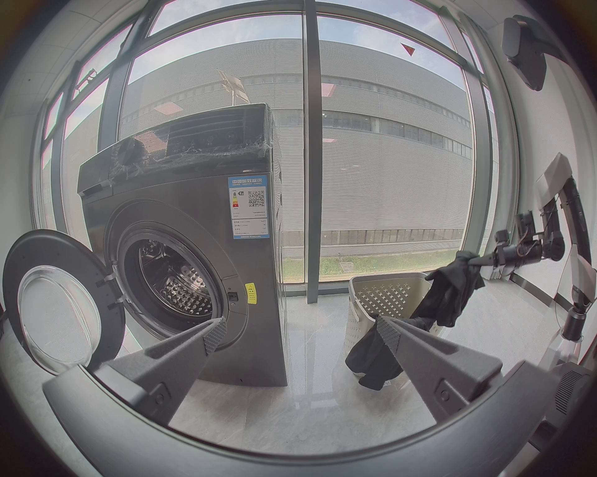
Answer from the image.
Which is nearer to us in this shot, the spot at pixel <233, 96> or the spot at pixel <269, 319>? Reply in plain English.
Answer:
That's the spot at pixel <269, 319>.
Which is nearer to us in this shot, the spot at pixel <307, 212> or the spot at pixel <375, 341>? Reply in plain English.
Answer:
That's the spot at pixel <375, 341>.
How far into the scene is the spot at pixel <345, 164>, counting from the camera? (in inches) Reply in plain English.
Answer:
Depth: 33.4 in.
